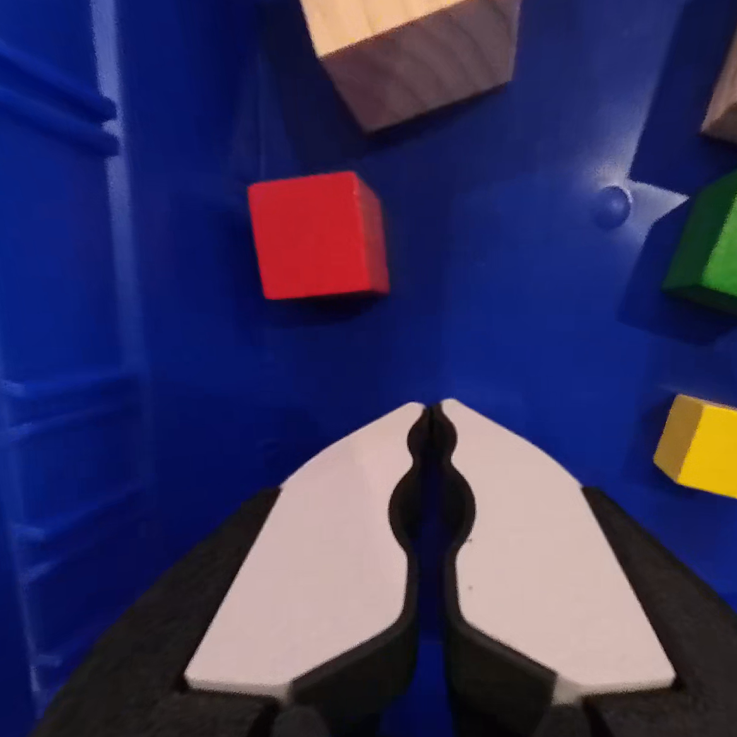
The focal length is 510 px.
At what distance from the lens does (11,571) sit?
8.5 centimetres

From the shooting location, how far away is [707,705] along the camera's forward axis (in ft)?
0.16

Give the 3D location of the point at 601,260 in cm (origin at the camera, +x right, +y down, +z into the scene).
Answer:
(6.2, -2.8, 13.1)

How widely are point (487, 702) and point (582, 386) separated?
93 millimetres

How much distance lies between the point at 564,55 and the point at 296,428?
0.390 ft

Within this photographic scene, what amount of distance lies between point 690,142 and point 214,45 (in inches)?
4.45

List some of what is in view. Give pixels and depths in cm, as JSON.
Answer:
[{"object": "blue plastic bin", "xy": [488, 337], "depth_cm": 14.0}, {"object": "red cube", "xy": [317, 235], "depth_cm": 12.3}, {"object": "small yellow cube", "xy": [720, 448], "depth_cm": 10.8}]

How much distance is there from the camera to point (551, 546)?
76 millimetres

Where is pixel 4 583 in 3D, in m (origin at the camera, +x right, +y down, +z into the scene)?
(-0.056, 0.035, 0.084)

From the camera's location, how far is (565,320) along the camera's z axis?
13.5 centimetres

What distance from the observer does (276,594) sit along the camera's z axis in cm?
7.3

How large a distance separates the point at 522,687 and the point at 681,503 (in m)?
0.10

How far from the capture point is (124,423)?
0.352ft

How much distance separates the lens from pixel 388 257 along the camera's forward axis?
0.14 m

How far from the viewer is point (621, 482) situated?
13.4cm
